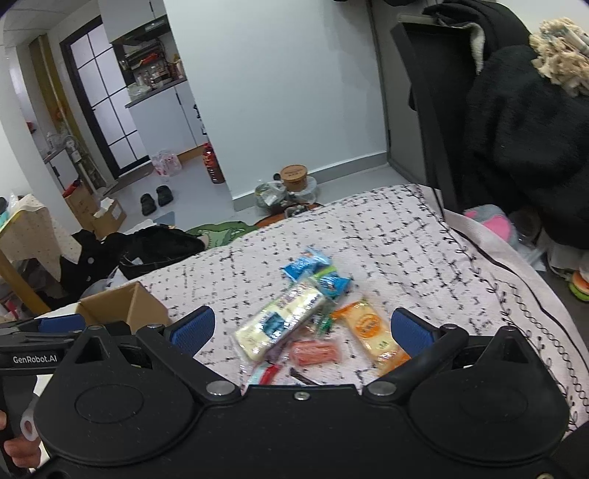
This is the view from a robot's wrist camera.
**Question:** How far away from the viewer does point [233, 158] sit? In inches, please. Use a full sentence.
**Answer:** From the lens, point [233, 158] is about 53 inches away.

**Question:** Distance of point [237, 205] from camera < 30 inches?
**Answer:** No.

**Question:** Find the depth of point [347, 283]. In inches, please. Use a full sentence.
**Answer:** In camera coordinates, point [347, 283] has a depth of 14 inches.

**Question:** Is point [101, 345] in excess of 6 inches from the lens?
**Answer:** No.

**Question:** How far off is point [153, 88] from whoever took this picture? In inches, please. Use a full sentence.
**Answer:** In this image, the depth of point [153, 88] is roughly 76 inches.

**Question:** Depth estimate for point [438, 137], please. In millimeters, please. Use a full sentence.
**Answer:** Along the camera's viewing axis, point [438, 137] is 353 millimeters out.

